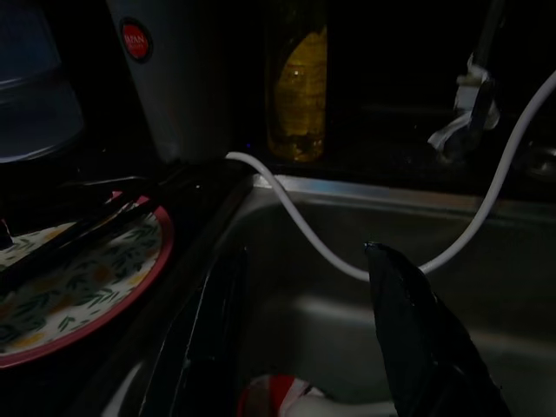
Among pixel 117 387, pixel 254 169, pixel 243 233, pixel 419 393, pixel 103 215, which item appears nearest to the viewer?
pixel 419 393

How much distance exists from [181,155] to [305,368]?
1.055 feet

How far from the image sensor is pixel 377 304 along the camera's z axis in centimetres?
9.7

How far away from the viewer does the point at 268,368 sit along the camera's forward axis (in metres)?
0.456

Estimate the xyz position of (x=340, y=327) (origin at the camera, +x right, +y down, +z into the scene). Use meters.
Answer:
(0.088, 0.176, 0.491)

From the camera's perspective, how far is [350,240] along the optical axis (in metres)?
0.452

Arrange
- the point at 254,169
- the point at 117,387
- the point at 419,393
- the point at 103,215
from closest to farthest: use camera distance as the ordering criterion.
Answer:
the point at 419,393, the point at 117,387, the point at 103,215, the point at 254,169

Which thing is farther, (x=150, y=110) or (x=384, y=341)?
(x=150, y=110)

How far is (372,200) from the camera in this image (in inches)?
16.82

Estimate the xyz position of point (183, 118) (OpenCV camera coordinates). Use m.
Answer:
(-0.113, -0.101, 0.423)

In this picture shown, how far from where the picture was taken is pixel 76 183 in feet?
1.465

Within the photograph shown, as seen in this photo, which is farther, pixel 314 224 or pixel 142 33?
pixel 314 224

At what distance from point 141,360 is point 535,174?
1.468ft

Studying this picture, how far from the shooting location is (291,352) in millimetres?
473

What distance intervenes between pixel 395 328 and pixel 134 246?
0.959 ft

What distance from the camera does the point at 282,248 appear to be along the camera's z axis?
464mm

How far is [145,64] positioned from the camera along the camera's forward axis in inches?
15.34

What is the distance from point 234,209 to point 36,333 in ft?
0.751

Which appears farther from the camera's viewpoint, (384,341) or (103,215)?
(103,215)

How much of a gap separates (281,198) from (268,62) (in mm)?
166

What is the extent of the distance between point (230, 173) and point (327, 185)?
0.124 metres

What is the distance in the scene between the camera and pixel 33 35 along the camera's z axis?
18.82 inches

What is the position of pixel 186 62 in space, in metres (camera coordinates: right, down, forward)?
(-0.101, -0.155, 0.390)
